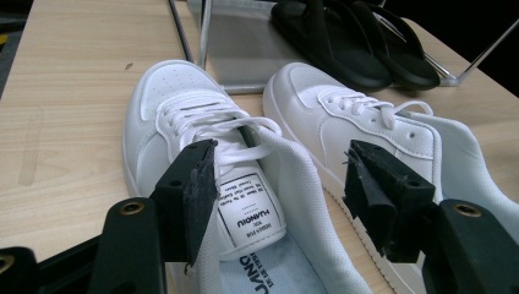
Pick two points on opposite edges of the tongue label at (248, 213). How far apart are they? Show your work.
True size ≈ 3.9 cm
Edges: (235, 179), (259, 239)
Size in pixels = √((259 − 235)² + (239 − 179)²) = 65 px
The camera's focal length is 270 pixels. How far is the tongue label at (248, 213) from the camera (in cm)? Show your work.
Depth = focal length × true size ÷ size in pixels = 270 × 3.9 ÷ 65 = 16.2 cm
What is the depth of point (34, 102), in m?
0.252
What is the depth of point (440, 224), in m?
0.065
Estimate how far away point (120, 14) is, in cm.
38.6
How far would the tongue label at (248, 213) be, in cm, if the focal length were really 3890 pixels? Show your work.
Depth = focal length × true size ÷ size in pixels = 3890 × 3.9 ÷ 65 = 233.4 cm
